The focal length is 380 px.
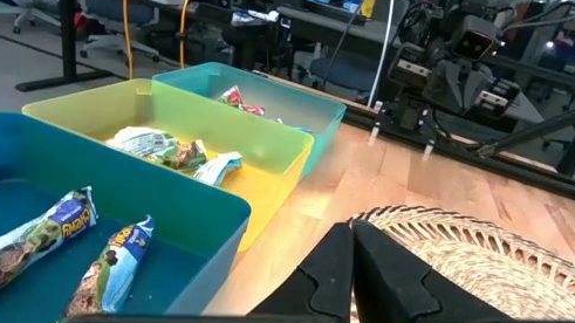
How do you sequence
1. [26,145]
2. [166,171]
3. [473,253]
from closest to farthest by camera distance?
[166,171] → [26,145] → [473,253]

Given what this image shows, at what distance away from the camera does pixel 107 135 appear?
481 mm

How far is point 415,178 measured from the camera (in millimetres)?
586

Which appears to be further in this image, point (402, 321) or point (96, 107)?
point (96, 107)

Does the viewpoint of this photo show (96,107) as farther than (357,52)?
No

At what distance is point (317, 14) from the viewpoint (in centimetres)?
112.4

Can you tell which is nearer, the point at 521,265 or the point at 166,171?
the point at 166,171

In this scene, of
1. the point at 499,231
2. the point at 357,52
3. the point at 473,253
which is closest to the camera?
the point at 473,253

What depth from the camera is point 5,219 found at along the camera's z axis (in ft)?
1.053

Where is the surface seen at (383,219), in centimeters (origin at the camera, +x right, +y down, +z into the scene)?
(11.2, 6.8, 43.5)

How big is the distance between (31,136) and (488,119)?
1.912 feet

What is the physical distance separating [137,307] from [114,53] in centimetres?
393.0

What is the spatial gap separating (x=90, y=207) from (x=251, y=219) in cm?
13.7

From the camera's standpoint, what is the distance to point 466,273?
38.1 cm

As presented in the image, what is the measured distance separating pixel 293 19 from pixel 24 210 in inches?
35.60

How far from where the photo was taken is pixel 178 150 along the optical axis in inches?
17.81

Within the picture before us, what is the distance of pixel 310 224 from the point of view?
1.359ft

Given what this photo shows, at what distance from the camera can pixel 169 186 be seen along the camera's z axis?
319 mm

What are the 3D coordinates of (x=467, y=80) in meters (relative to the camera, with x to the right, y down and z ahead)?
(0.252, -0.114, 0.518)

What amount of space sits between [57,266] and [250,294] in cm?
14.6

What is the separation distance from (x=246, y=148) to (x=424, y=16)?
0.357m

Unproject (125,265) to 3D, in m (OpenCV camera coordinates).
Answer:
(-0.110, 0.071, 0.262)

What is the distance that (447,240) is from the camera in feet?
1.410
